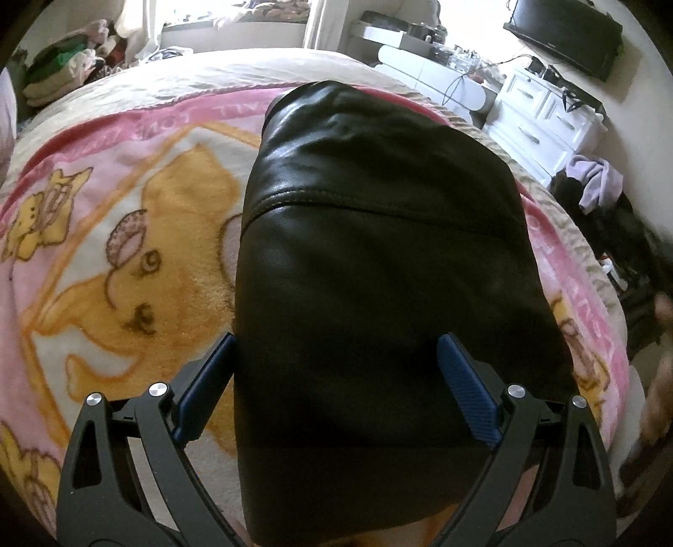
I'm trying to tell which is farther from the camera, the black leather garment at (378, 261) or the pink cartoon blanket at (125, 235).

pink cartoon blanket

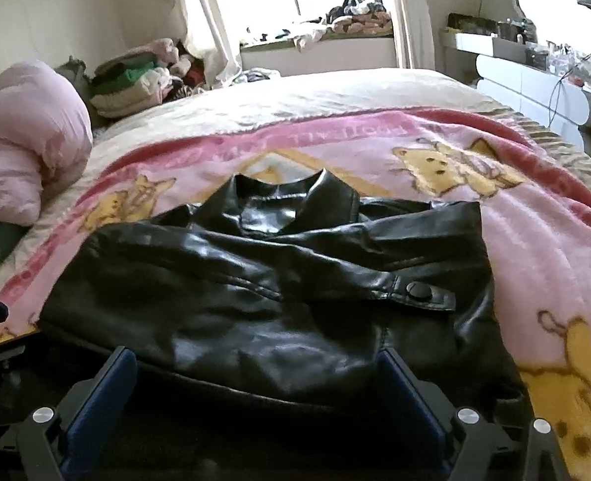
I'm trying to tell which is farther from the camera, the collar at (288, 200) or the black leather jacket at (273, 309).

collar

